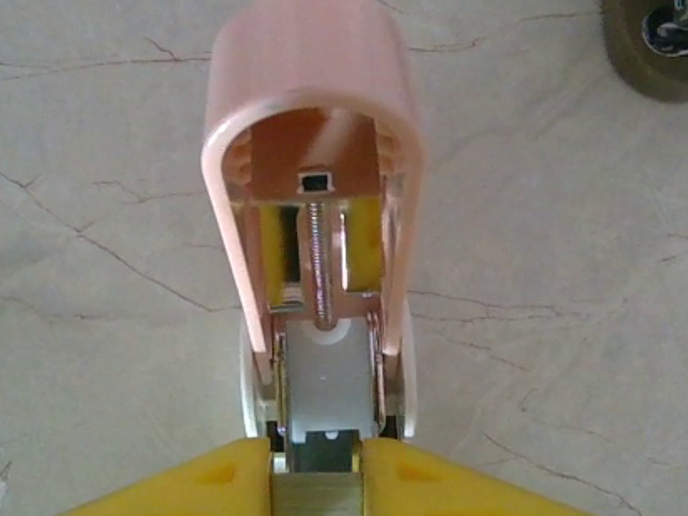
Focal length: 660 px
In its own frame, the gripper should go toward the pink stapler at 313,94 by 0 in to the left and 2 in up.
